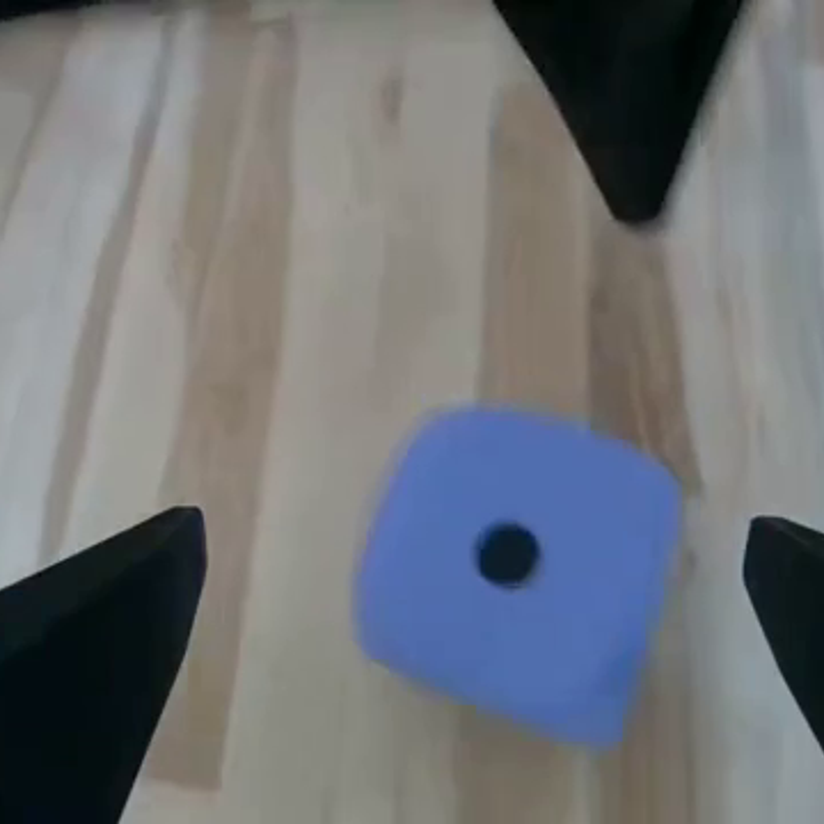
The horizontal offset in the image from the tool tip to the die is 1.8cm right.
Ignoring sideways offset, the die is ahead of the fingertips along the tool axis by 6.9cm.
